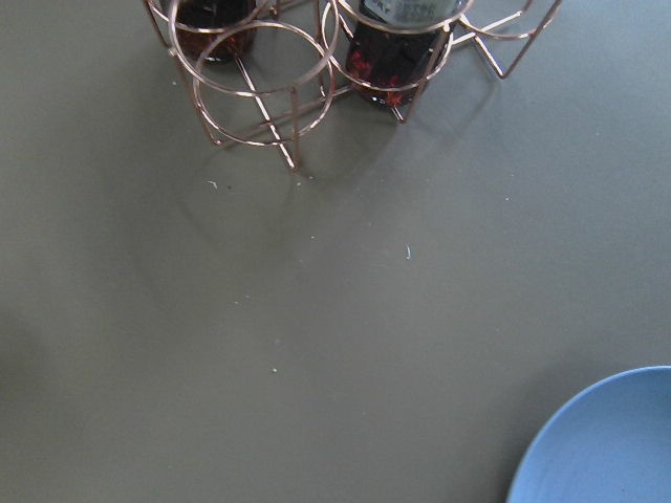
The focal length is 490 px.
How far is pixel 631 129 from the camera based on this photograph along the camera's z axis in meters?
0.379

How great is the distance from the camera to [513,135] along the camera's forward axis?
0.372 metres

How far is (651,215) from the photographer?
364 millimetres

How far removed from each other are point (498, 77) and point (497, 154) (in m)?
0.066

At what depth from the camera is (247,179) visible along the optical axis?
14.01 inches

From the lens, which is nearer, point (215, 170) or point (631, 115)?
point (215, 170)

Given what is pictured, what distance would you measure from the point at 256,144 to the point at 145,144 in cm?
8.2

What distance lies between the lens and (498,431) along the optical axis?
1.070ft

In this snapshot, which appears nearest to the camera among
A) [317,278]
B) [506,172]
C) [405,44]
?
[405,44]

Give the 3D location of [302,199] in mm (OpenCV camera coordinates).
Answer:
(-24, -40, 354)

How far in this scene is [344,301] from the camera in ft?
1.116

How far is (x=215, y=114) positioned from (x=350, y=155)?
10.5 cm

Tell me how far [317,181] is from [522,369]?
196 mm

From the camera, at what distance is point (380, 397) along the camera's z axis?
328 mm

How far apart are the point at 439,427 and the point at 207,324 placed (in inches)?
6.74

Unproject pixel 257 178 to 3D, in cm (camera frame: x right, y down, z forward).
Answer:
(-5.7, -5.5, 35.6)

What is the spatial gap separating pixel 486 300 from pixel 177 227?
0.225 metres

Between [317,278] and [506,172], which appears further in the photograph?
[506,172]

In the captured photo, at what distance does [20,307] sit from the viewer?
1.083 feet

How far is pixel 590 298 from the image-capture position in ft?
1.143

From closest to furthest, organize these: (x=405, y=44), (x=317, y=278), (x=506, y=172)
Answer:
(x=405, y=44)
(x=317, y=278)
(x=506, y=172)

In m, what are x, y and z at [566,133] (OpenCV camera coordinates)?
(0.177, -0.093, 0.375)

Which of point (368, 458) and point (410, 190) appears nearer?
point (368, 458)
